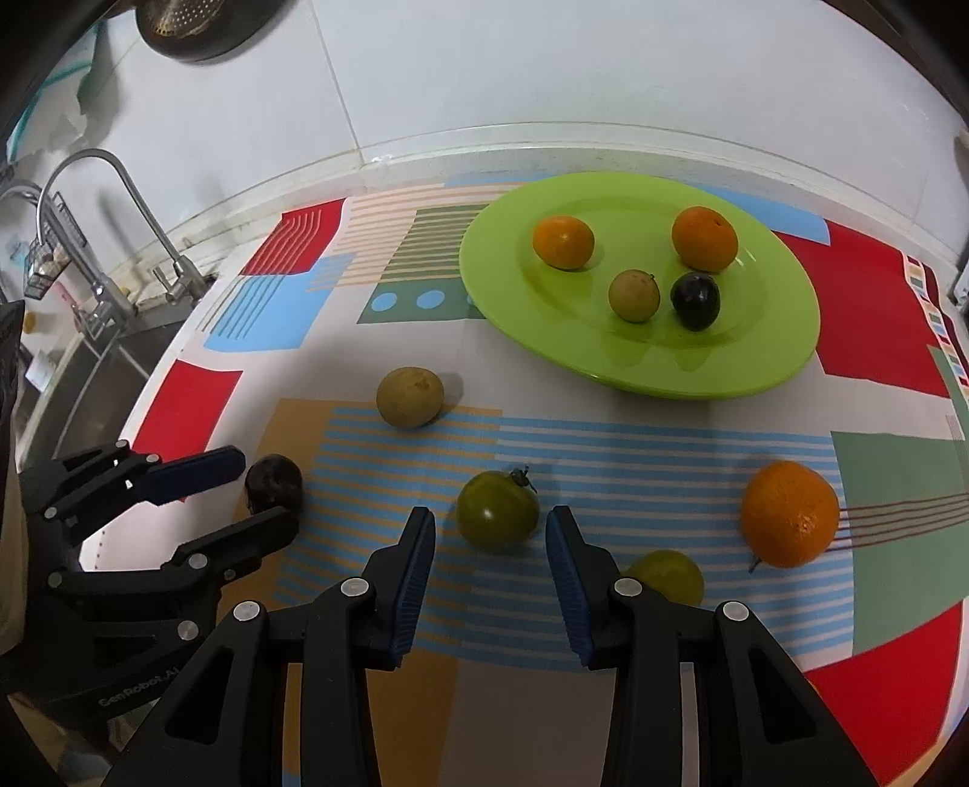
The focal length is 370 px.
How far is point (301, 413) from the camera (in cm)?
18.0
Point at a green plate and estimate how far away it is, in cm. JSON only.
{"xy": [762, 337], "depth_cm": 14.8}
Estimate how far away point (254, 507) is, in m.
0.132
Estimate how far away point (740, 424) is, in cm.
14.1
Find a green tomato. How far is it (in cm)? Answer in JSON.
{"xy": [496, 509], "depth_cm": 11.6}
